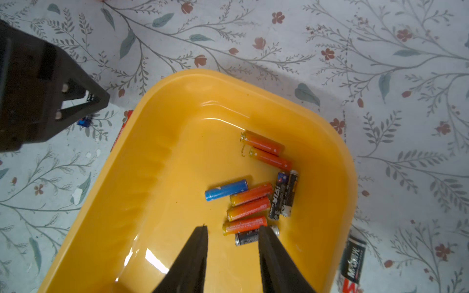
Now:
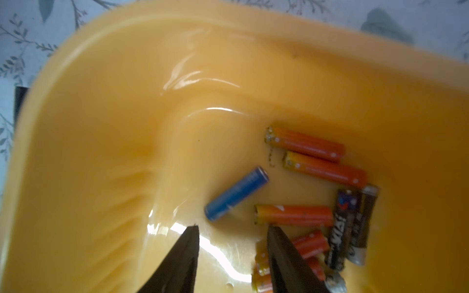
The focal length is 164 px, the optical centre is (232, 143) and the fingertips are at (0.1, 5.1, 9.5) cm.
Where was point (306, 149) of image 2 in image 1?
[262, 146]
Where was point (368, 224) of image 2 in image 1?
[292, 192]
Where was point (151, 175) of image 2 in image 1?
[170, 153]
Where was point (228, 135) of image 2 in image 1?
[219, 135]
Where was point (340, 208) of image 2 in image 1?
[278, 182]
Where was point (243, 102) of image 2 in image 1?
[230, 117]
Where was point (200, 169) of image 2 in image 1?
[200, 153]
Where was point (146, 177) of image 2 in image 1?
[167, 153]
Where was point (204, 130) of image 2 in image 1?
[205, 130]
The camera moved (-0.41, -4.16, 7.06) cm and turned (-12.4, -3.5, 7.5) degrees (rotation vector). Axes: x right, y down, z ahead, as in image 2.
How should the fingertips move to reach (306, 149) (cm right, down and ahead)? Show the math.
Same point in image 1: (262, 146)
Lens distortion: small
Corrected for the turn = (262, 146) rotated by (12.4, 3.5, -7.5) degrees = (271, 105)
Shift in y = 105 − 149 = -44 px
Pixels from centre = 105 − 143 = -38 px
Depth = (focal length × move down − pixels from centre × move ahead) / shift = (164 × (-4.16) − (-38) × 7.06) / (-44) = (-682.24 − (-268.28)) / (-44) = -413.96 / (-44) = 9.4 cm
Right of the camera = (x − centre x) × depth / focal length = (306 − 232) × 9.4 / 164 = 4.2 cm
Down from the camera = (y − centre y) × depth / focal length = (149 − 143) × 9.4 / 164 = 0.3 cm
From the fingertips = (right, down, depth) − fingertips = (4.2, 0.3, 9.4) − (0.1, 5.1, 9.5) = (4.1, -4.8, -0.1) cm
If I closed now, would that point be between the fingertips? no
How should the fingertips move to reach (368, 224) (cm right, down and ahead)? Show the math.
Same point in image 1: (292, 192)
Lens distortion: small
Corrected for the turn = (292, 192) rotated by (12.4, 3.5, -7.5) degrees = (305, 147)
Shift in y = 147 − 224 = -77 px
Pixels from centre = 147 − 143 = 4 px
Depth = (focal length × move down − pixels from centre × move ahead) / shift = (164 × (-4.16) − 4 × 7.06) / (-77) = (-682.24 − 28.24) / (-77) = -710.48 / (-77) = 9.2 cm
Right of the camera ≈ 7.7 cm
Down from the camera ≈ 4.2 cm
From the fingertips = (right, down, depth) − fingertips = (7.7, 4.2, 9.2) − (0.1, 5.1, 9.5) = (7.6, -0.9, -0.3) cm
If I closed now, would that point be between the fingertips? no
